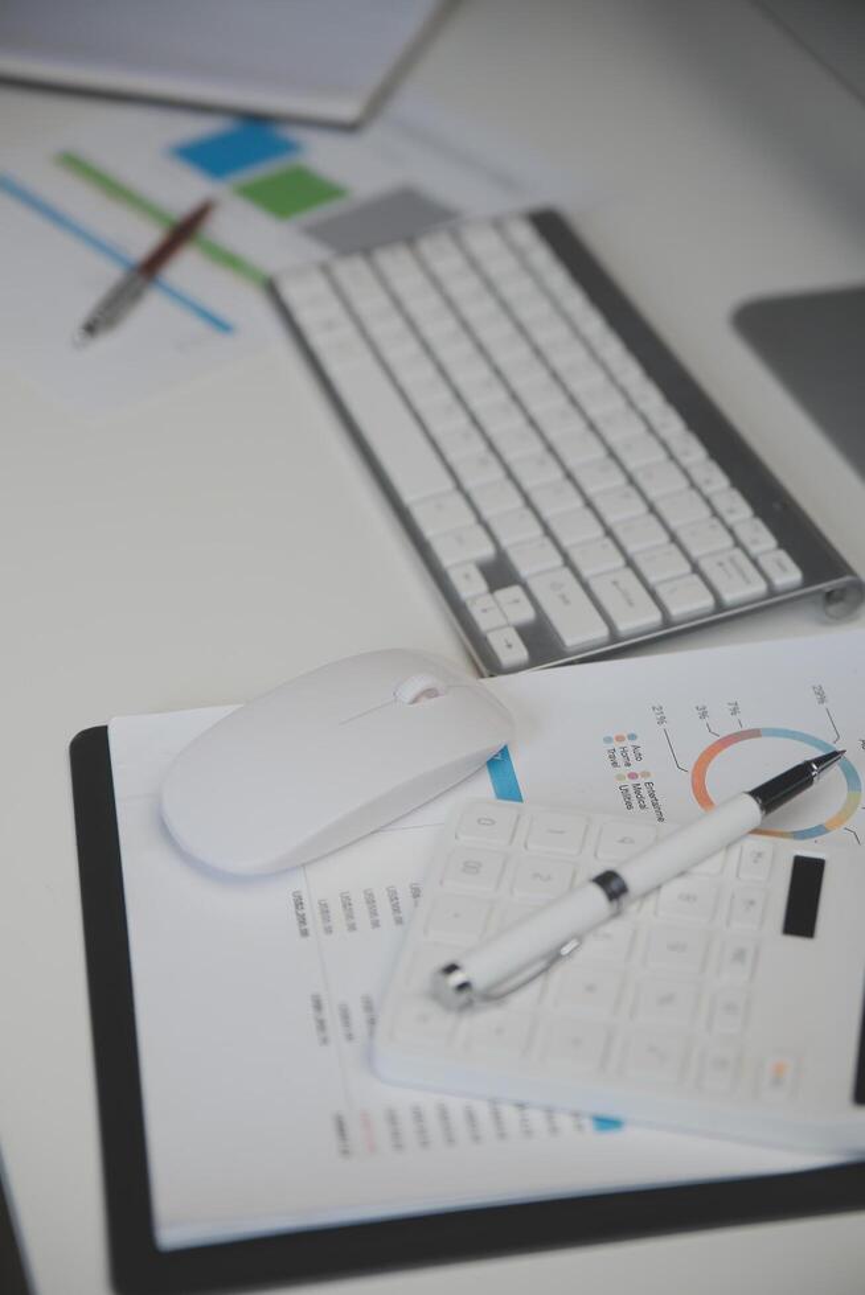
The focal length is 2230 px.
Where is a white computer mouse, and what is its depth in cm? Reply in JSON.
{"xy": [328, 760], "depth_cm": 64.5}
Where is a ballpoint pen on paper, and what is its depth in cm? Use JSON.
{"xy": [610, 893], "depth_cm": 61.9}
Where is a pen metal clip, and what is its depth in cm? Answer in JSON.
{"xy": [504, 989], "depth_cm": 60.7}
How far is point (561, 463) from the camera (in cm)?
77.3
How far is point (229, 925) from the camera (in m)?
0.63
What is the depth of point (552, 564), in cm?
73.0
